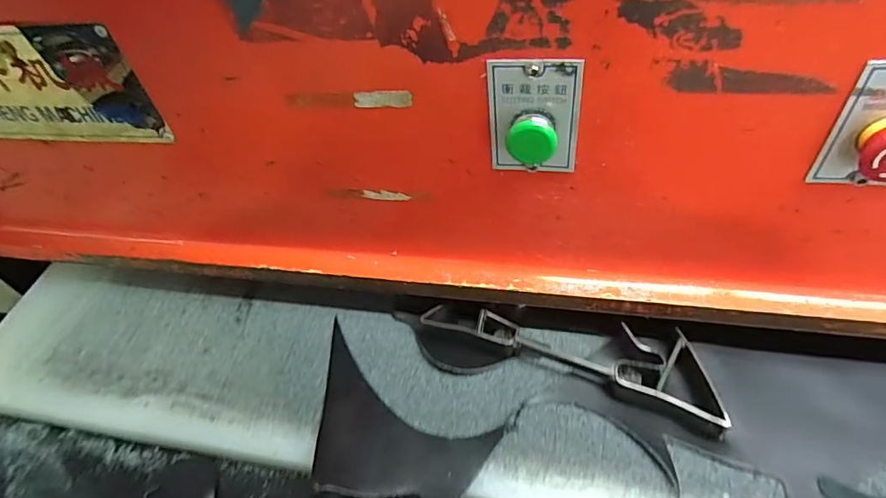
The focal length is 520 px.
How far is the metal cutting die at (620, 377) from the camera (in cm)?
49.4
